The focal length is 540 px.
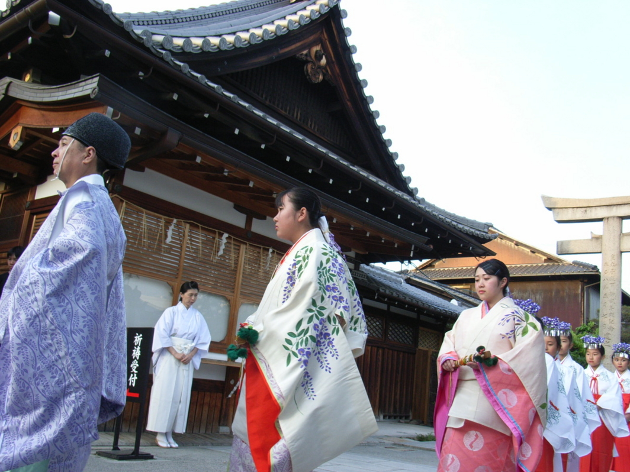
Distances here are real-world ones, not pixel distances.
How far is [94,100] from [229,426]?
15.0 feet

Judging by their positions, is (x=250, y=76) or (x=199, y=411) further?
(x=250, y=76)

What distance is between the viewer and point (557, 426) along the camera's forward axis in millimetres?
4781

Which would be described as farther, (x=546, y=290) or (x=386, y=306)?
(x=546, y=290)

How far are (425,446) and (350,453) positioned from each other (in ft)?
8.05

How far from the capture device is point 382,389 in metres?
11.7

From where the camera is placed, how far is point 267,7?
10641mm

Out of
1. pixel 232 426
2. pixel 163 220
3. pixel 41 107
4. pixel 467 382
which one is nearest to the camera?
pixel 232 426

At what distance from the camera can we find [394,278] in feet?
49.4

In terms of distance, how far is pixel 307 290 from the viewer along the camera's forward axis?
2387 mm

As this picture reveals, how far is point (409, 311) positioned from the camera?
1288 cm

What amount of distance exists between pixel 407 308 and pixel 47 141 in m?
8.86

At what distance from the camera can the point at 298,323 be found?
91.4 inches

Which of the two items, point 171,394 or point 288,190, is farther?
point 171,394

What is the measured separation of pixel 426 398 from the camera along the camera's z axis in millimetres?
12711

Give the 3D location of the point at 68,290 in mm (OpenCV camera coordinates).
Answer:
(-780, 174, 1704)

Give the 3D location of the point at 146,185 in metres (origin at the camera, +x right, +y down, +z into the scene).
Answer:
(-2.00, -0.60, 6.39)

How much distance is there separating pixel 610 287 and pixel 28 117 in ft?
36.0

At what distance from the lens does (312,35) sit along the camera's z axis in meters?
8.52

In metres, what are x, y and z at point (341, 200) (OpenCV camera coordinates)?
(0.40, -0.53, 8.05)

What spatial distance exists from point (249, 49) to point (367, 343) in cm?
653

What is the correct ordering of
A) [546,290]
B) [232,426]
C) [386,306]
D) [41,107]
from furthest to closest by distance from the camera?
[546,290]
[386,306]
[41,107]
[232,426]

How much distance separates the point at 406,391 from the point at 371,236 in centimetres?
501
